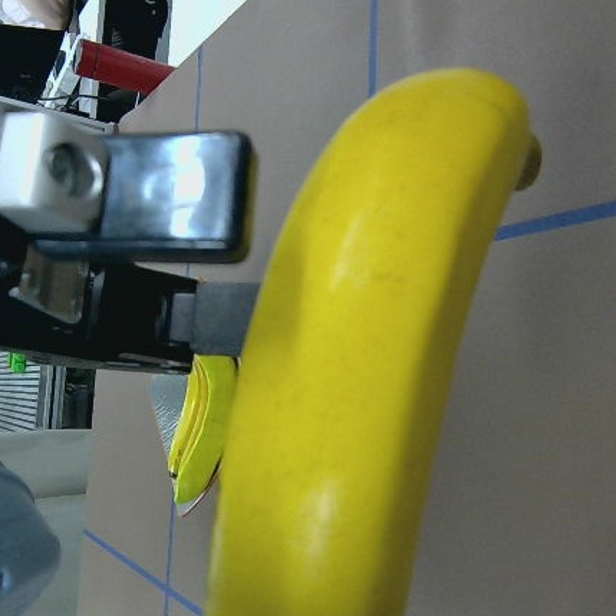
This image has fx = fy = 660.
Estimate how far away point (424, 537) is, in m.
0.524
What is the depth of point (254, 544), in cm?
11.3
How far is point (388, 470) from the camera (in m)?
0.110
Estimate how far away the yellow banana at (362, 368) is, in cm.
11.8
